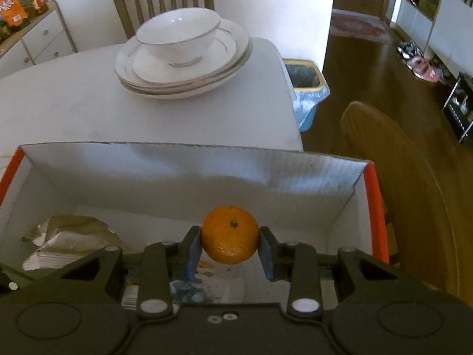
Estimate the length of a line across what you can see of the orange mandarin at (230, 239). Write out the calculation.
Physical size ≈ 3.4 cm
Opposite edges: (230, 205), (230, 264)
Size in the image = 264 - 205 = 59 px
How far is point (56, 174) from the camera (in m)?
0.21
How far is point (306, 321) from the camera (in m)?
0.05
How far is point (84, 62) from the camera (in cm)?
44.5
